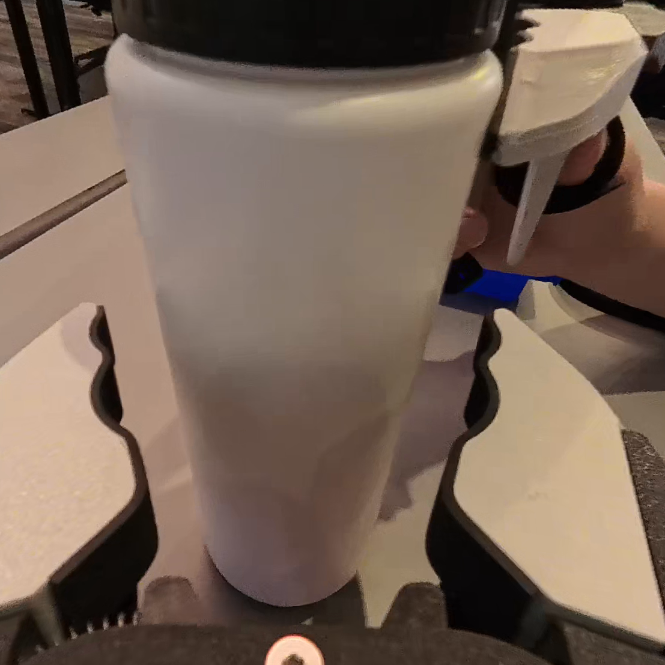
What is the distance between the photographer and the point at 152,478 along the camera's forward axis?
22.3 centimetres

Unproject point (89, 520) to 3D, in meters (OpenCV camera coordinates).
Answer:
(-0.035, 0.026, 0.066)

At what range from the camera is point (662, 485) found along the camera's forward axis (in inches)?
3.13

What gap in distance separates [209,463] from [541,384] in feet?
0.28

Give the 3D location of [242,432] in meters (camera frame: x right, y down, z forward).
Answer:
(-0.023, 0.024, 0.116)

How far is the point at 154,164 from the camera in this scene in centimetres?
7.9

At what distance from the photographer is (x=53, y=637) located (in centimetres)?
5.9

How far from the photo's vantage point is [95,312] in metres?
0.11

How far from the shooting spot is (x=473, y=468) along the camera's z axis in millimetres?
79

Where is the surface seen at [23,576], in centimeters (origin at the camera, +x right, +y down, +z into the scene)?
(-3.9, 3.1, 5.8)

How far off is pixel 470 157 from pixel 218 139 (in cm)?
4.3

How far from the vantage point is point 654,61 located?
5.11 inches

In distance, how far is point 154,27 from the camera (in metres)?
0.07

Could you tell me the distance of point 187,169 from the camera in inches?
2.97
